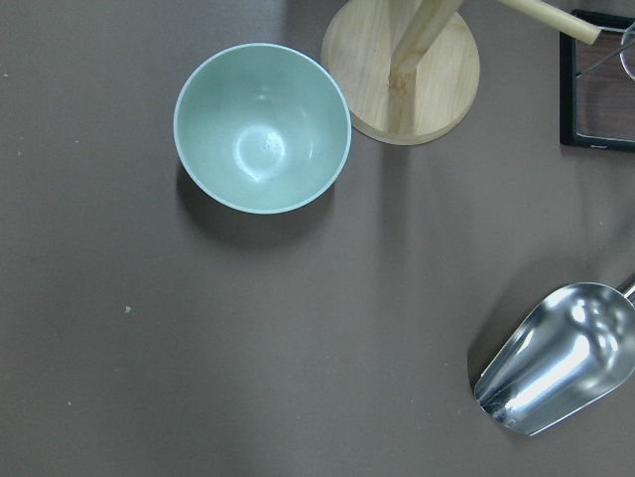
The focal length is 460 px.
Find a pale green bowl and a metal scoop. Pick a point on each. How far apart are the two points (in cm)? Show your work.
Pale green bowl: pixel (263, 119), depth ≈ 39.6 cm
Metal scoop: pixel (570, 353), depth ≈ 40.0 cm
Offset across the image ≈ 33.5 cm
Depth offset = 40.0 − 39.6 = 0.4 cm
Distance = √(offset across the image² + depth offset²) = √(33.5² + 0.4²) = 33.5 cm
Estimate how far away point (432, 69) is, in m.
0.422
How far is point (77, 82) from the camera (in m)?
0.389
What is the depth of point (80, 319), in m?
0.369
